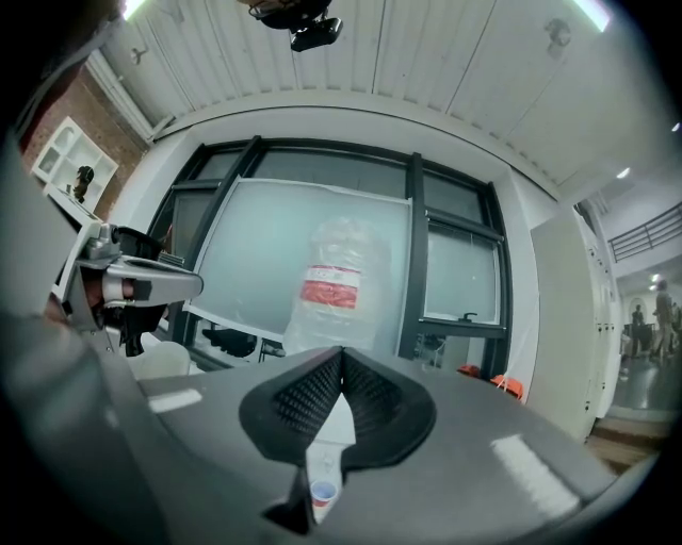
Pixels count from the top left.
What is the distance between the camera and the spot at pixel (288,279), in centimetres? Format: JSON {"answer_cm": 106.3}
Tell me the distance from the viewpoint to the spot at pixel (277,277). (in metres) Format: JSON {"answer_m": 1.064}
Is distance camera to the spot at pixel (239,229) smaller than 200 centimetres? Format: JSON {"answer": true}
